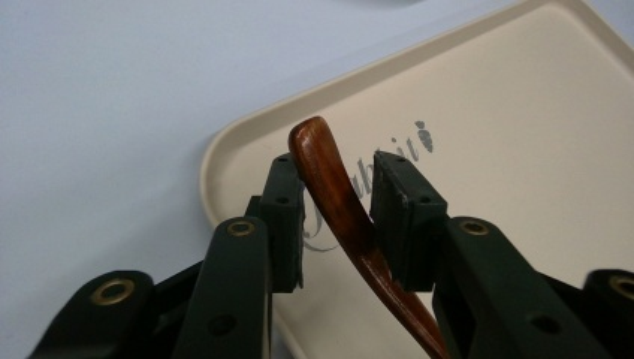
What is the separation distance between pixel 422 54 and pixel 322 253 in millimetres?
144

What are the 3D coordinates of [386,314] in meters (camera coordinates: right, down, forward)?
(0.030, 0.058, 0.140)

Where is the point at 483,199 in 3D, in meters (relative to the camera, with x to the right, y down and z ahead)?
(0.094, 0.011, 0.183)

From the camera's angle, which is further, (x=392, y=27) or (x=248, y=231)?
(x=392, y=27)

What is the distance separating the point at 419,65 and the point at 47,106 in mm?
198

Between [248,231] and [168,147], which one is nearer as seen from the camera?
[248,231]

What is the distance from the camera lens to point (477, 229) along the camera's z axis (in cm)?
7.0

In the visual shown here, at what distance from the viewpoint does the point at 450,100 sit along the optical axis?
0.205 m

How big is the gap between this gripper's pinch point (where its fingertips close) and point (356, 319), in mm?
61

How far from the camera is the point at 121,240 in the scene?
12.3 cm

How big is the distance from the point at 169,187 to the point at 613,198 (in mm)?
276

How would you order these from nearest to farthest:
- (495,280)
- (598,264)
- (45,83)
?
(495,280) → (45,83) → (598,264)

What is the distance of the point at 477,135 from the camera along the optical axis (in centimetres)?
20.1

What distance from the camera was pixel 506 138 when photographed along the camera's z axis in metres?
0.209

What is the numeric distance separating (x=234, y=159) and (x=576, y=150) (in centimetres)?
23.5

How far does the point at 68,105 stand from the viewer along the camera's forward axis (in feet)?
0.443

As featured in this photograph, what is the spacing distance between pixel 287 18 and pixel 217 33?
0.045 m

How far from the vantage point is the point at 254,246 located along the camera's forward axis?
6.7 cm

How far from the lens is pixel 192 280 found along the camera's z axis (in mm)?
65

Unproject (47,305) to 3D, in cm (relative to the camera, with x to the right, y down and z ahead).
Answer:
(-9.1, 4.2, 10.8)

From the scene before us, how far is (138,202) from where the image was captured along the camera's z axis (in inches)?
5.10

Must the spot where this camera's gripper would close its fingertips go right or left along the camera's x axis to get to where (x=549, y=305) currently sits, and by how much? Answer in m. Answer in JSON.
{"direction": "right", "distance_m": 0.027}

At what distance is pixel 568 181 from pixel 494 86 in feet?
0.263

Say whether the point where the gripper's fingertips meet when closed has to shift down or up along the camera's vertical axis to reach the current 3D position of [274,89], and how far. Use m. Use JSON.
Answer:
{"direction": "up", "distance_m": 0.050}

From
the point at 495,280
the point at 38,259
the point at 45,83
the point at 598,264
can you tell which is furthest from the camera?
the point at 598,264

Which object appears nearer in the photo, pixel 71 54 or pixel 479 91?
pixel 71 54

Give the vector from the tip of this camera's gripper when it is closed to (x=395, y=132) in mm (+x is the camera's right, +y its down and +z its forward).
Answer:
(34, -28, 69)
